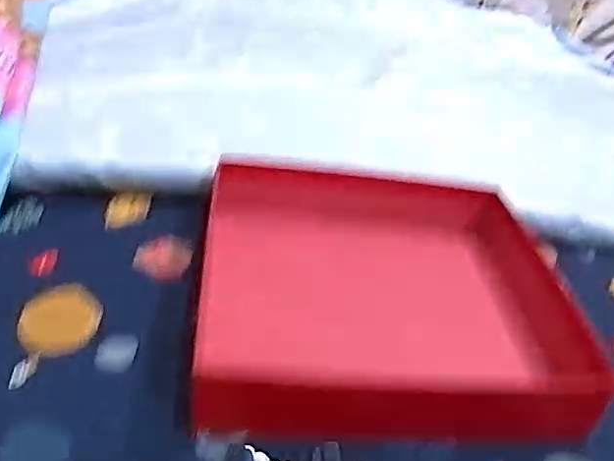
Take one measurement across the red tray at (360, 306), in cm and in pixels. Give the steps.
True size ≈ 25.7 cm
Edges: (200, 295), (584, 316)
Size in the image = sqrt((584 - 200)^2 + (316 - 295)^2) = 385 px
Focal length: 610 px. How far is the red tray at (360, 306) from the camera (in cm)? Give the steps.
Distance from the camera = focal length * true size / size in the image = 610 * 25.7 / 385 = 40.7 cm
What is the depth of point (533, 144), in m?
0.657
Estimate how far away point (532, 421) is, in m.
0.317
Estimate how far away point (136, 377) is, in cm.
34.0
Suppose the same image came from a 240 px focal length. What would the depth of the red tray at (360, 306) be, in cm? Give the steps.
Distance from the camera = focal length * true size / size in the image = 240 * 25.7 / 385 = 16.0 cm
